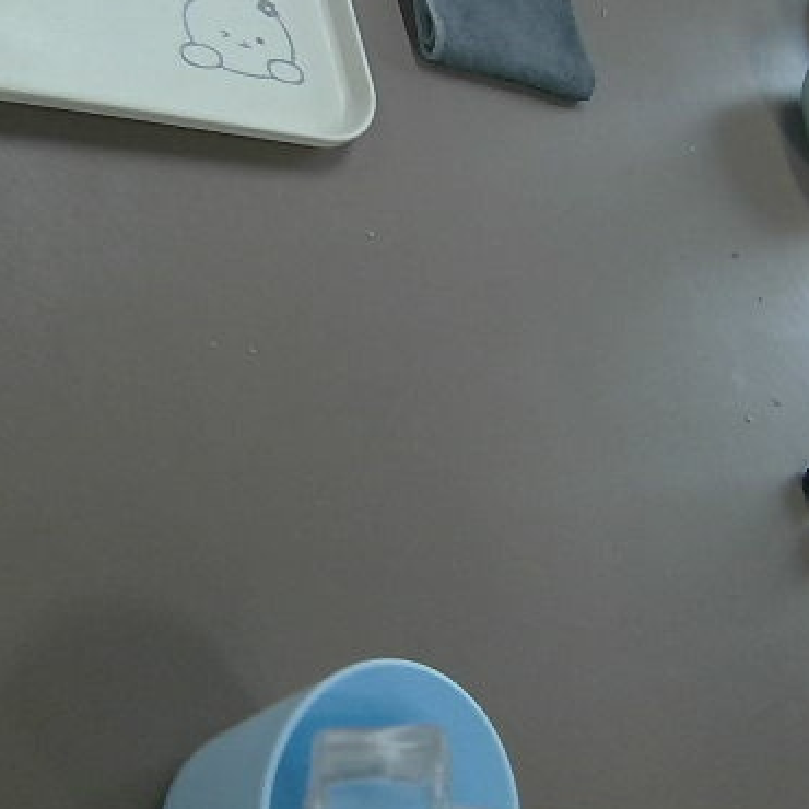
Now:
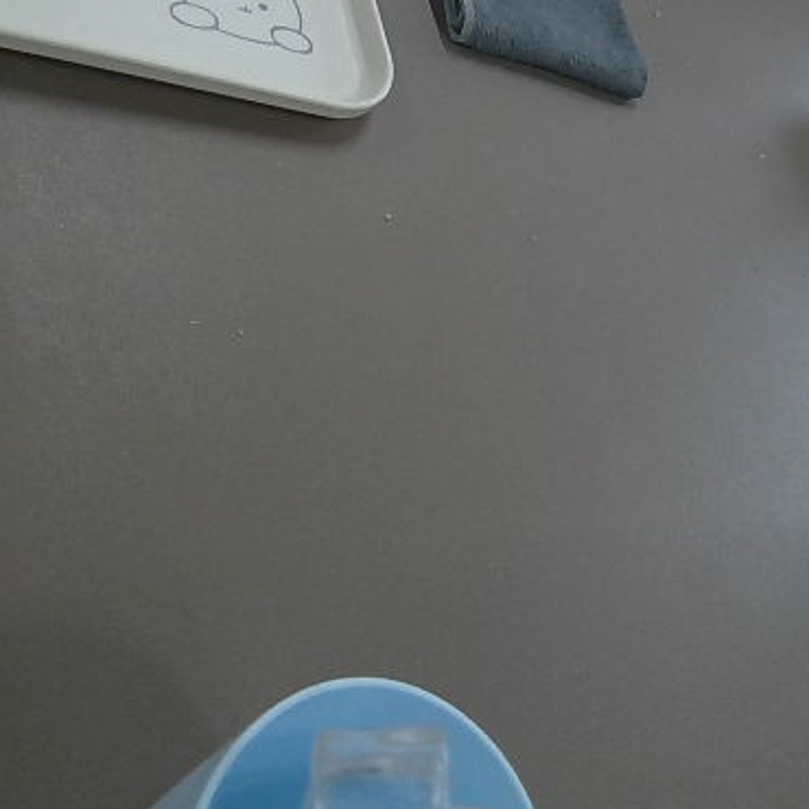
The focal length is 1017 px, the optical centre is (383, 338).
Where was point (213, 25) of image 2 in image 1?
[217, 63]
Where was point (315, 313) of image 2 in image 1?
[313, 329]
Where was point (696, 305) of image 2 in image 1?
[629, 295]
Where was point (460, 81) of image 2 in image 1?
[429, 98]
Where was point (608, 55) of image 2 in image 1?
[561, 63]
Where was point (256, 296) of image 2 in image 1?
[264, 317]
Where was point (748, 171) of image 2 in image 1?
[679, 163]
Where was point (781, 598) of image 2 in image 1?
[690, 550]
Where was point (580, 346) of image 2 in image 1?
[531, 341]
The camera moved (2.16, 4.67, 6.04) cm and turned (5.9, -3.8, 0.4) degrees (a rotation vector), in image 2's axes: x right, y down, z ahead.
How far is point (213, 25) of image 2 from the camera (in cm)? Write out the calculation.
Match in image 1: (217, 63)
Lens distortion: small
With the camera's turn undone = (217, 63) rotated by (-5.9, 3.8, -0.4) degrees = (287, 175)
Disparity in y = 175 - 25 = 150 px
Pixels from centre = 175 - 338 = -163 px
Depth = (focal length × move down - pixels from centre × move ahead) / disparity = (1017 × 4.67 - (-163) × 6.04) / 150 = (4749.39 - (-984.52)) / 150 = 5733.91 / 150 = 38.2 cm
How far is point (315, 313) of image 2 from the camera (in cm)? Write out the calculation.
Match in image 1: (313, 329)
Lens distortion: small
With the camera's turn undone = (313, 329) rotated by (-5.9, 3.8, -0.4) degrees = (381, 434)
Disparity in y = 434 - 313 = 121 px
Pixels from centre = 434 - 338 = 96 px
Depth = (focal length × move down - pixels from centre × move ahead) / disparity = (1017 × 4.67 - 96 × 6.04) / 121 = (4749.39 - 579.84) / 121 = 4169.55 / 121 = 34.5 cm
